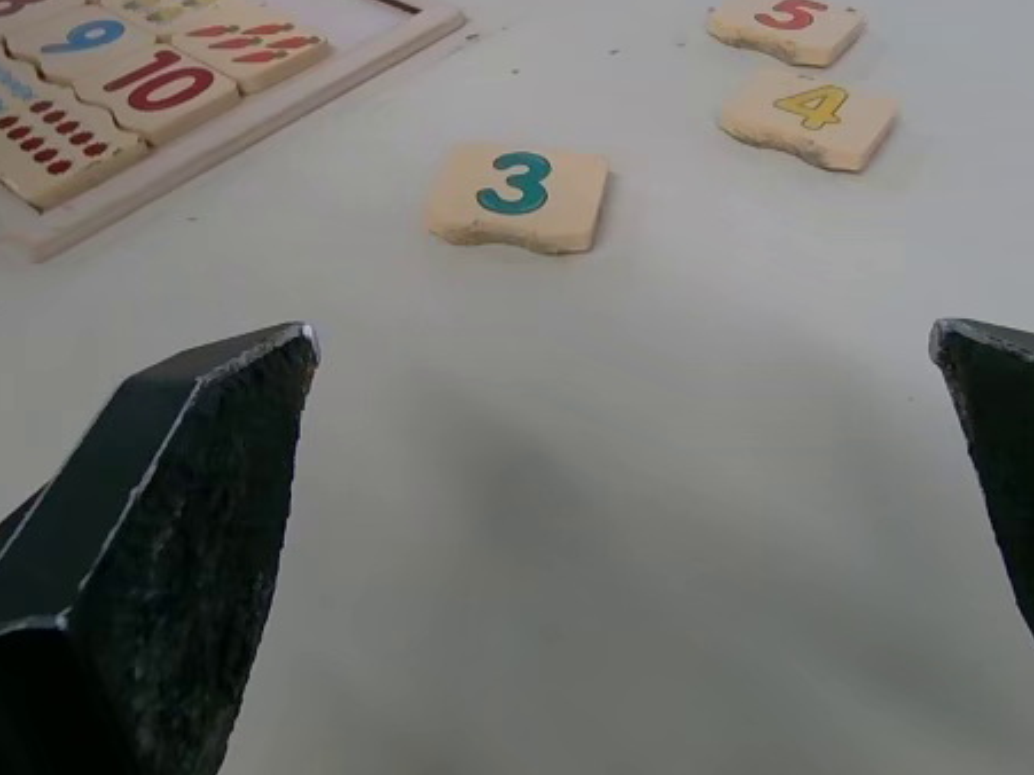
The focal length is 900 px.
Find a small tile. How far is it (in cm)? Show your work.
Location: (530, 198)
Opposite edges: (433, 189), (600, 206)
Apparent span = sqrt((600 - 433)**2 + (206 - 189)**2) = 168 px
Physical span ~ 3.6 cm
Depth = focal length * physical span / apparent span = 900 * 3.6 / 168 = 19.3 cm
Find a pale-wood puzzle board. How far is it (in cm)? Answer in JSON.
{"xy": [372, 24], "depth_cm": 24.9}
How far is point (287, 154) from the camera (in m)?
0.21
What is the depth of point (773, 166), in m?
0.20
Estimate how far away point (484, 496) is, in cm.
13.9
